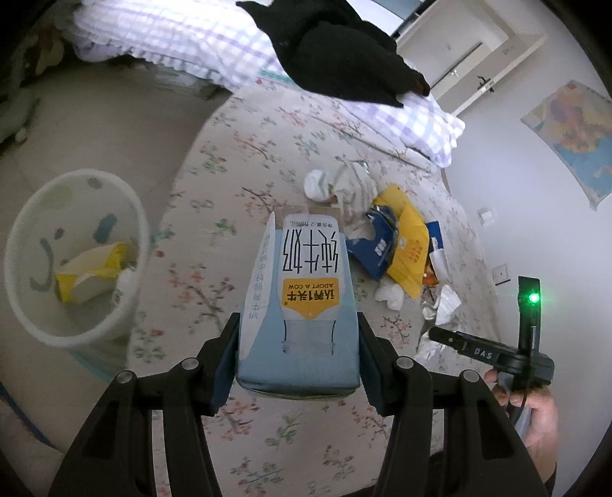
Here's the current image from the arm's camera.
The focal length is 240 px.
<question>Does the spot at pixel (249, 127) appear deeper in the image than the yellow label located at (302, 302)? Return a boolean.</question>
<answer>true</answer>
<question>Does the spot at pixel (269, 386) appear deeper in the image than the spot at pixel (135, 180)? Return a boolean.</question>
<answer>false</answer>
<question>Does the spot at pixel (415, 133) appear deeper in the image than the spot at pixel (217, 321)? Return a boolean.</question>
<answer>true</answer>
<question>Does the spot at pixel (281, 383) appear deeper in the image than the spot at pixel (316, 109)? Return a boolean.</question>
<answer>false</answer>
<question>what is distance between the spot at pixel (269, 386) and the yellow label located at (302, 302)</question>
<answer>3.9cm</answer>
